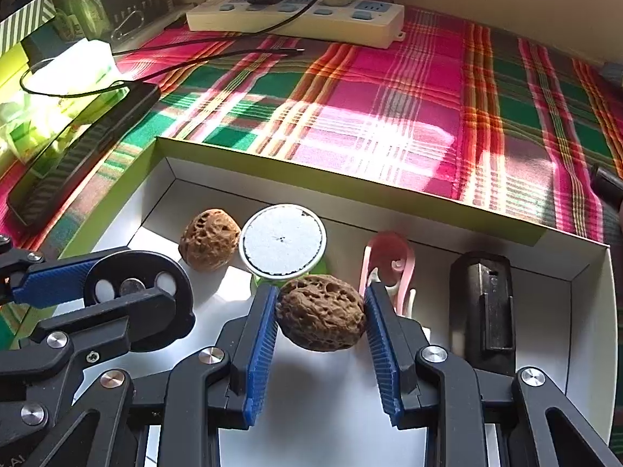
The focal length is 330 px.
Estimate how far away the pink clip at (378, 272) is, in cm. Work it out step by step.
True size ~ 2.0 cm
Endpoints: (361, 271), (411, 275)
Size in pixels = sqrt((411 - 361)**2 + (275 - 271)**2) = 50 px
Distance = focal length * true size / size in pixels = 330 * 2.0 / 50 = 13.2 cm
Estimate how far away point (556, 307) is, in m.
0.128
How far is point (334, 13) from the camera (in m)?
0.289
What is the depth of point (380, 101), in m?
0.231
